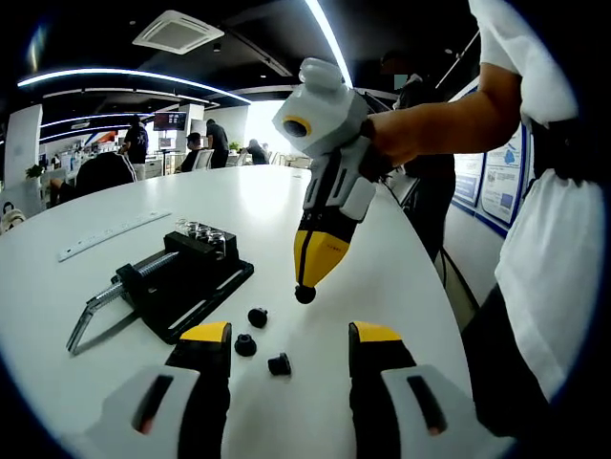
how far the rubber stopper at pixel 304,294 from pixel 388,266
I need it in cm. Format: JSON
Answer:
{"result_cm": 20.0}
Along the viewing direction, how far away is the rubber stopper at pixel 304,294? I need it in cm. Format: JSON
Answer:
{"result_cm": 17.3}
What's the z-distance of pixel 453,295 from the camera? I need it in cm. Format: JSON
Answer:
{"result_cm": 140.4}
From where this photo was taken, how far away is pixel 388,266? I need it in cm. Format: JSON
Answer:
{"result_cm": 31.0}
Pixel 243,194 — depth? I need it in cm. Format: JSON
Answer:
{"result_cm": 66.6}
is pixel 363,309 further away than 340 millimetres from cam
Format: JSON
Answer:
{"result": false}
